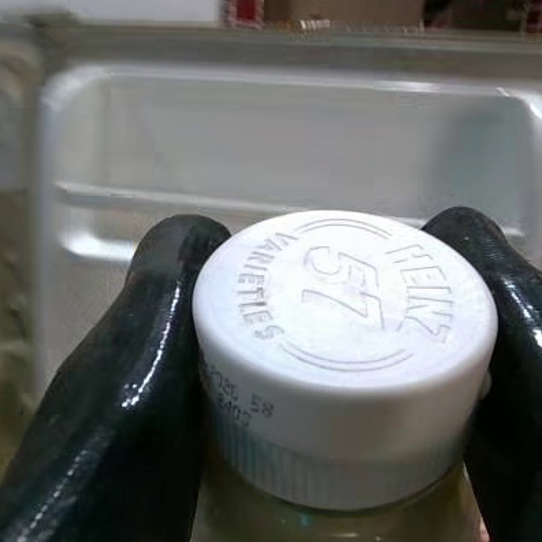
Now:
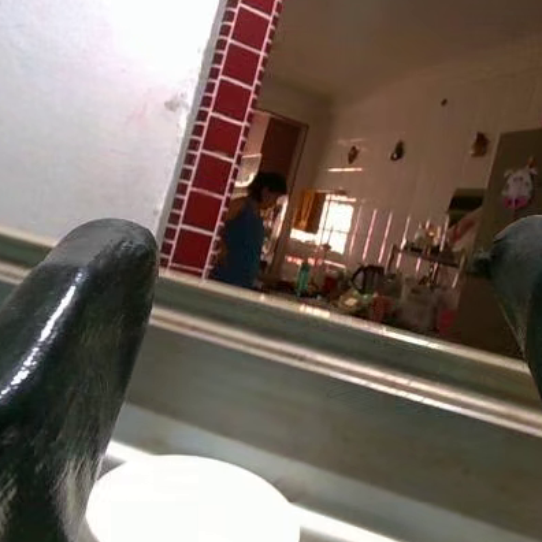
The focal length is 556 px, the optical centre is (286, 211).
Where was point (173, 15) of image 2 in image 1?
out of view
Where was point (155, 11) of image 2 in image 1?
out of view
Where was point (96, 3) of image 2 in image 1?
out of view
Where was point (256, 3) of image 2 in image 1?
out of view
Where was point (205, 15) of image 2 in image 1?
out of view
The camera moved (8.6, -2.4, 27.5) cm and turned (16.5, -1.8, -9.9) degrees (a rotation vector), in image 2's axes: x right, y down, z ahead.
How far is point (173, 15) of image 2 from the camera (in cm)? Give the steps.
Match in image 1: out of view, so can't triangulate
Depth ≈ 81.3 cm
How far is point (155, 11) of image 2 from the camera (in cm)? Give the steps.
Match in image 1: out of view, so can't triangulate
Depth ≈ 80.3 cm
